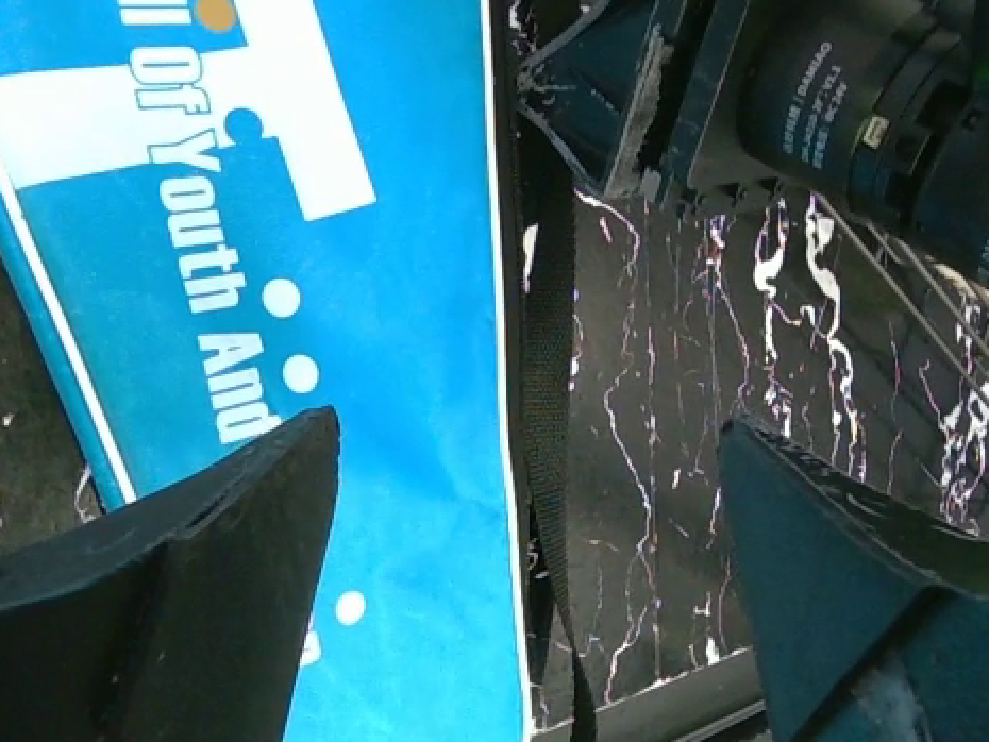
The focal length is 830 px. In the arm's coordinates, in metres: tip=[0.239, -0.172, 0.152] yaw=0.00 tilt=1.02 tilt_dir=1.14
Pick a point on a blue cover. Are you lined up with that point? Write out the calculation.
Blue cover: at (228, 160)
Where the gripper would land if lowered straight down: (294, 389)
Offset right in the image ≈ -0.021 m
Offset up in the image ≈ 0.068 m
Image right, in the arm's axes = (cos(yaw), sin(yaw)) = (cos(0.00), sin(0.00)) = (1.000, 0.000)
Image up, in the arm's axes = (-sin(yaw), cos(yaw)) = (0.000, 1.000)
Move = offset right × image right + offset up × image up = -0.021 × (1.000, 0.000) + 0.068 × (0.000, 1.000) = (-0.021, 0.068) m
Target = tip + move = (0.239, -0.172) + (-0.021, 0.068) = (0.218, -0.104) m
Length of the move = √((-0.021)² + 0.068²) = 0.071 m
Lined up (within 0.02 m)? 0.071 ≥ 0.02, so no
